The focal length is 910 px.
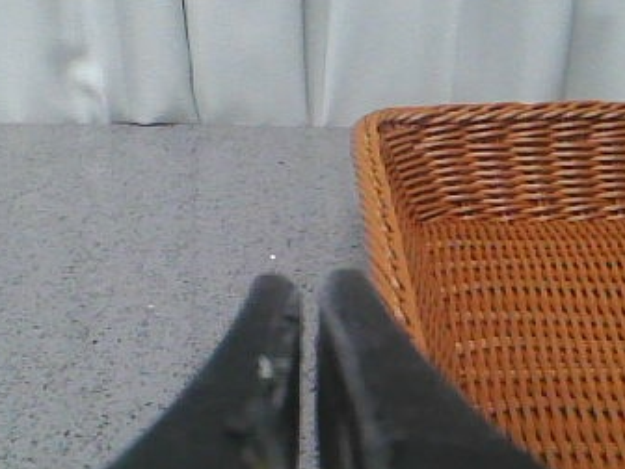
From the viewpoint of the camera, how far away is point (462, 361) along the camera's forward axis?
39.3 centimetres

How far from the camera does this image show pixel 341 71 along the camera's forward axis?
0.65 meters

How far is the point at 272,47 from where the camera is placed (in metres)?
0.64

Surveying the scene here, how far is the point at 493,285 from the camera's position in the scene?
0.44 metres

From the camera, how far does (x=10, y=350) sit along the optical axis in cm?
41.9

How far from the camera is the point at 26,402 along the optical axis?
0.39 meters

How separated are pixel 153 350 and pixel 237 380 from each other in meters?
0.34

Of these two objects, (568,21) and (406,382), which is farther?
(568,21)

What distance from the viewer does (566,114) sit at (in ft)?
1.64

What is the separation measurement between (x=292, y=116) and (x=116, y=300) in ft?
0.85

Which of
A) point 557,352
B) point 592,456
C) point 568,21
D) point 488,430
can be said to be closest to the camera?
point 488,430

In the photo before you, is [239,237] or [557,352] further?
[239,237]

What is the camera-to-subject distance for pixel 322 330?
104mm

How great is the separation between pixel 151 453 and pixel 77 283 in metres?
0.41

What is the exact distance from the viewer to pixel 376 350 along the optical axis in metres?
0.09

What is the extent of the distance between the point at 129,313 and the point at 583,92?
1.267ft

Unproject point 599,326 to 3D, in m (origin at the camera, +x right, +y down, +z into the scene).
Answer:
(0.127, 0.040, 0.415)

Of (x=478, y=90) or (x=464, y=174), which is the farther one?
(x=478, y=90)

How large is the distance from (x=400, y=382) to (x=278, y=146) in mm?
563

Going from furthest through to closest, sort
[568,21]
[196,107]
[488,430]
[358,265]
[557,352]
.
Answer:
[196,107]
[568,21]
[358,265]
[557,352]
[488,430]

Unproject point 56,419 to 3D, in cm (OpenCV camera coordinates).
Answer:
(-10.2, 7.2, 37.7)

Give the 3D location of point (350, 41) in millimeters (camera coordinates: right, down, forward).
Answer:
(27, -136, 637)

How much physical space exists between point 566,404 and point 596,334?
0.176 feet
